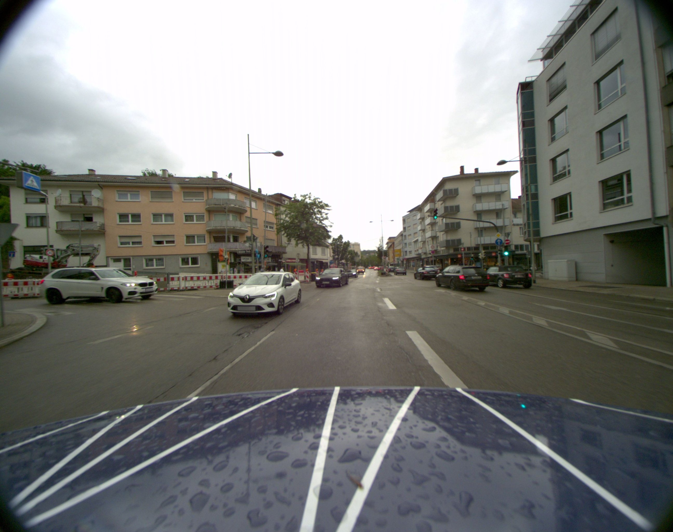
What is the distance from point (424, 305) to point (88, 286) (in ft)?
50.3

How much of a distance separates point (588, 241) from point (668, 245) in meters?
4.24

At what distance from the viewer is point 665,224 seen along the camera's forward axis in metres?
11.4

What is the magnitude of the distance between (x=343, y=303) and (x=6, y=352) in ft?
30.5

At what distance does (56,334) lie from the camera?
6.46m

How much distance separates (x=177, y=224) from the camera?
97.2 ft

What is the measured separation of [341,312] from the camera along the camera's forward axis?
8.55m

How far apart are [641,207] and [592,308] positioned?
9105 millimetres

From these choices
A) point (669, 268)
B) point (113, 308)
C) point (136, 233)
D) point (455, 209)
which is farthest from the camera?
point (455, 209)

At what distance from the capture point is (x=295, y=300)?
9702mm

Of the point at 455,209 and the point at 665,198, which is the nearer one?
the point at 665,198

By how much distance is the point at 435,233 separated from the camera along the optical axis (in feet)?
155

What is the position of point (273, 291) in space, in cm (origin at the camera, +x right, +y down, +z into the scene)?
(-217, 76, 792)

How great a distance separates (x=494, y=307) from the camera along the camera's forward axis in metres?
8.65

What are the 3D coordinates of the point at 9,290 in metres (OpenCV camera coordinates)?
(-20.41, 1.36, 14.71)

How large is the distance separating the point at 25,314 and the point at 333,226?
28.4 meters

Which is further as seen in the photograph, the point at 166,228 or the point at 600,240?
the point at 166,228

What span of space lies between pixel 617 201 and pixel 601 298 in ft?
31.9

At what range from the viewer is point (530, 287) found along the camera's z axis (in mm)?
14183

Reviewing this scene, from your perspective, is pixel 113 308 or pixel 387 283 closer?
pixel 113 308

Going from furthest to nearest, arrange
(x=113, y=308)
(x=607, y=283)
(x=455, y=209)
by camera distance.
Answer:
(x=455, y=209), (x=607, y=283), (x=113, y=308)

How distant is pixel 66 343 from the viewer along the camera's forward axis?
18.7 ft

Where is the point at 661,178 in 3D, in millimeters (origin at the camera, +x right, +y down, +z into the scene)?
(15525, -4339, 11347)
